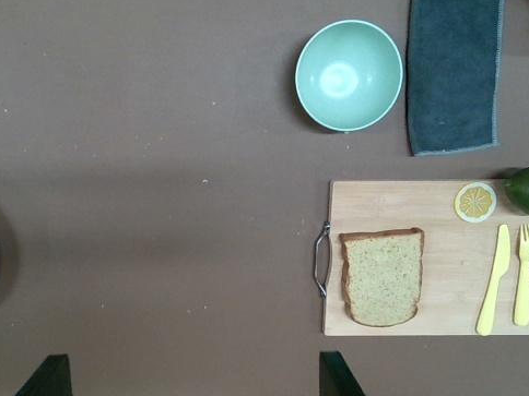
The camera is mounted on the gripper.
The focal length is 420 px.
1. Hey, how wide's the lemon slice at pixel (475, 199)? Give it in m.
Just about 0.058 m.
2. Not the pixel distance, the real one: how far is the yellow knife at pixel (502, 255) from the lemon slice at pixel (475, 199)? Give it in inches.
That's roughly 3.8 in.
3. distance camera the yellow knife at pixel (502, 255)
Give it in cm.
It's roughly 60.7 cm from the lens.
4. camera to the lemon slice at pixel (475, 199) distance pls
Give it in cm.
That's 58.9 cm.
